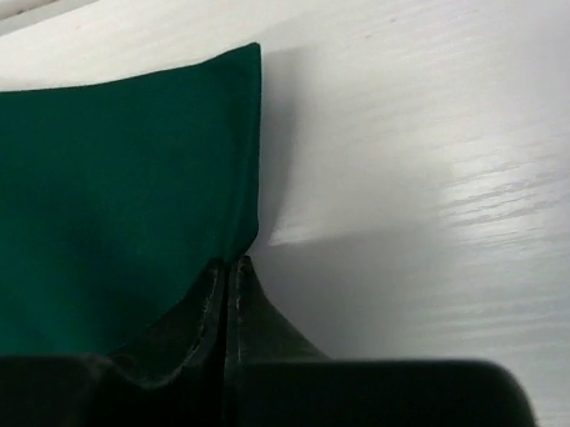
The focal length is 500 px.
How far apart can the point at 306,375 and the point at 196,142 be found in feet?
0.442

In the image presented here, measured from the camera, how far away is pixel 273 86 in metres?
0.156

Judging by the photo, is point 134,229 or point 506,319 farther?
point 134,229

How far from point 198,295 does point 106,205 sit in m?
0.075

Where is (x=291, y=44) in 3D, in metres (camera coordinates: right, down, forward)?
(0.002, -0.053, 0.154)

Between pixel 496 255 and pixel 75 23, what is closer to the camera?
pixel 496 255

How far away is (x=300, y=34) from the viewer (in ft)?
0.504

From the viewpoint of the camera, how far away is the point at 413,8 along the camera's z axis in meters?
0.146

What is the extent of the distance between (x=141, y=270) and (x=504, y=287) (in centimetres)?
10.9

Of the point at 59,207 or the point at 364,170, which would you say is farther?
the point at 59,207

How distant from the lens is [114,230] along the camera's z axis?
6.46 inches

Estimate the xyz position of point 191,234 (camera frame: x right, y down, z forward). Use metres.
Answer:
(-0.030, 0.007, 0.159)

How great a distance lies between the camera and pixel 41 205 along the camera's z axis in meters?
0.172

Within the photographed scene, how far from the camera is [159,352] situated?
7.7 centimetres

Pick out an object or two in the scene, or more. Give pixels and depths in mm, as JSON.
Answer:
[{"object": "drape", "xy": [59, 187], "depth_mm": 172}]

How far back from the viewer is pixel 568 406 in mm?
138

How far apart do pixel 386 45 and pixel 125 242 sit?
0.104 meters

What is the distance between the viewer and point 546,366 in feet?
0.456
